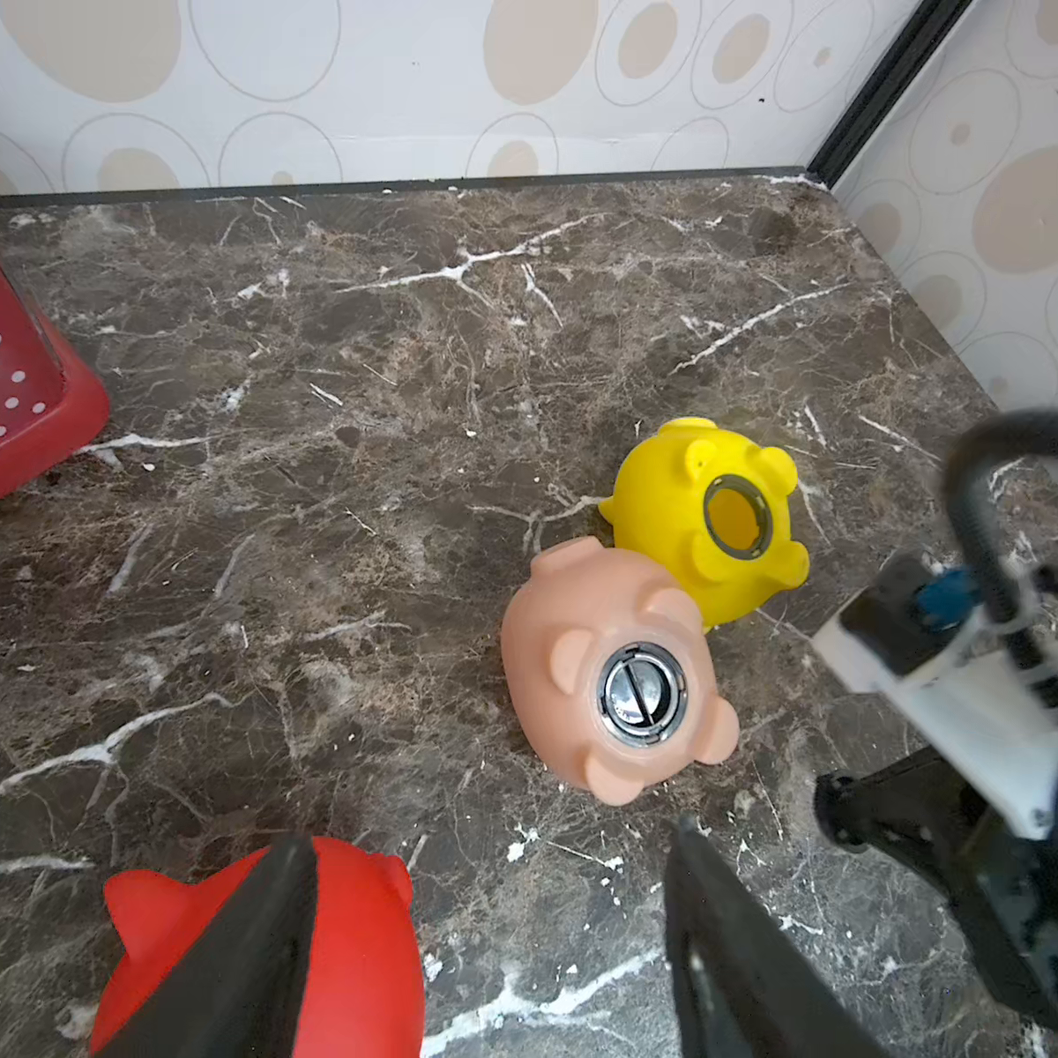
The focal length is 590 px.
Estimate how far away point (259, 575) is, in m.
0.348
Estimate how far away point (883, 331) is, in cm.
59.7
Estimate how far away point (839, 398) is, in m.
0.537
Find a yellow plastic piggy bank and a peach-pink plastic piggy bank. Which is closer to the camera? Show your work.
Yellow plastic piggy bank: pixel (699, 512), depth ≈ 32.1 cm
Peach-pink plastic piggy bank: pixel (622, 711), depth ≈ 27.0 cm
Compare the depths: 27.0 < 32.1
Closer to the camera: peach-pink plastic piggy bank
